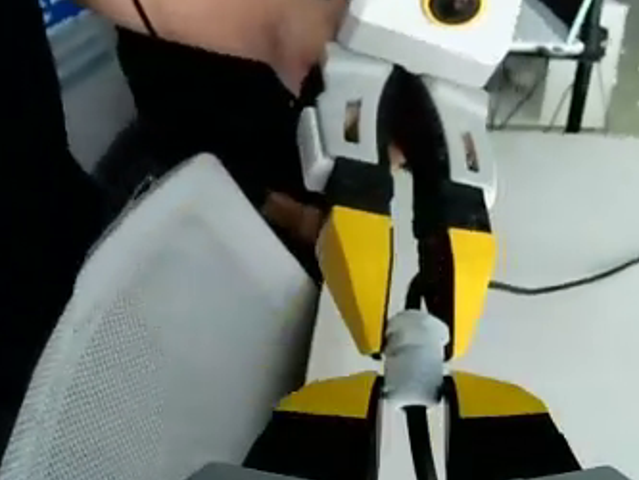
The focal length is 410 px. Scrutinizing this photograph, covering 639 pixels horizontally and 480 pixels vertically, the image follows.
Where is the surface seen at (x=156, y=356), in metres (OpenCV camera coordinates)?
(-0.129, 0.092, 0.290)

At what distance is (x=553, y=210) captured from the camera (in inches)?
17.31

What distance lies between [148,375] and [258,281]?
0.152 m

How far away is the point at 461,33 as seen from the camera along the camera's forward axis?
140 millimetres

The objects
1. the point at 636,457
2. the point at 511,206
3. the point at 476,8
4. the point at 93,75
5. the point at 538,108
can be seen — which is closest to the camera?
the point at 476,8

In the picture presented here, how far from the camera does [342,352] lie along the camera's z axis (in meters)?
0.358

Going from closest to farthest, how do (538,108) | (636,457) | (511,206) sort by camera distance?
(636,457)
(511,206)
(538,108)

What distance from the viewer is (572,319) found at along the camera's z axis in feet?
1.089

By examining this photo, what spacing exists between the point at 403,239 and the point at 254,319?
18.7cm

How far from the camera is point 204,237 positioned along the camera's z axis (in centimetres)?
34.9

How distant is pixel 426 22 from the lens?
138mm

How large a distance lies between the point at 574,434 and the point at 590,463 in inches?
1.19

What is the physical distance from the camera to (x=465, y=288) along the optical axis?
139 mm

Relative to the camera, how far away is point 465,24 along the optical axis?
0.447 ft

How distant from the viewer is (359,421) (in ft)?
0.275

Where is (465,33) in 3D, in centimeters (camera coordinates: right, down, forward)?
(5.7, -8.2, 14.0)

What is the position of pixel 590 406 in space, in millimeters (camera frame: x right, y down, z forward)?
(217, 152, 268)

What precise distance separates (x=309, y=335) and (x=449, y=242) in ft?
0.935

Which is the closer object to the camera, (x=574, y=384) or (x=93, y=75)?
(x=574, y=384)

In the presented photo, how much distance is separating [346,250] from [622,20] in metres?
2.034

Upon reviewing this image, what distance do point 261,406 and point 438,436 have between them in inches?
6.08

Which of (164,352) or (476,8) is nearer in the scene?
(476,8)

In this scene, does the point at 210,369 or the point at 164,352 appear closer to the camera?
the point at 164,352
